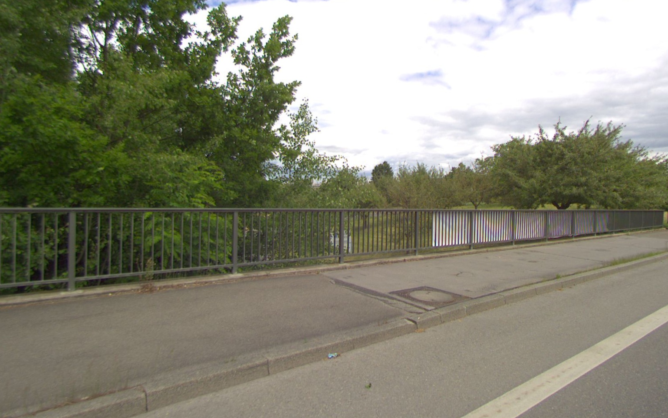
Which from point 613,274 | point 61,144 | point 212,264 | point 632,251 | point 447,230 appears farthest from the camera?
point 632,251

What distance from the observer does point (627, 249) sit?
12.3 m

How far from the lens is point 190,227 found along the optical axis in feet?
25.6

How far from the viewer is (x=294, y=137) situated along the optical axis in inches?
415

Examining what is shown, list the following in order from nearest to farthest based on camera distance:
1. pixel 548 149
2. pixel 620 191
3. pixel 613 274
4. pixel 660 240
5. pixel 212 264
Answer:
pixel 212 264
pixel 613 274
pixel 660 240
pixel 620 191
pixel 548 149

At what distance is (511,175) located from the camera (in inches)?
1151

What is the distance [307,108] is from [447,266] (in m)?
4.94

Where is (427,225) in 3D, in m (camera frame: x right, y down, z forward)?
(2.12, 0.35, 9.76)

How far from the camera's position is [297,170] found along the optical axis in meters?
11.0

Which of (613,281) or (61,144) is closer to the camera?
(61,144)

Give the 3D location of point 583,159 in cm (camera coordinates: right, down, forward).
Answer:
(1392, -266, 2368)

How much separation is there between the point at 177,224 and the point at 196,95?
272 centimetres

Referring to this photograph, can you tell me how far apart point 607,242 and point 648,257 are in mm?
3481

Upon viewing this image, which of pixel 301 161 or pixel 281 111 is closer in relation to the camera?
pixel 281 111

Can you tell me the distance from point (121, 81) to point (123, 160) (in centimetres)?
112

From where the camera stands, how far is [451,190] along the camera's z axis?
3908cm

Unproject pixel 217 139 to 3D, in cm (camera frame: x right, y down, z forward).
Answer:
(-212, -122, 788)

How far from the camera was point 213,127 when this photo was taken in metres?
8.88

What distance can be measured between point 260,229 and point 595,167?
68.2 ft

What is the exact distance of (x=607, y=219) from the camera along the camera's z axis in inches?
679

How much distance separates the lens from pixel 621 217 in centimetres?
1830

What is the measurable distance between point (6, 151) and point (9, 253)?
1862 millimetres
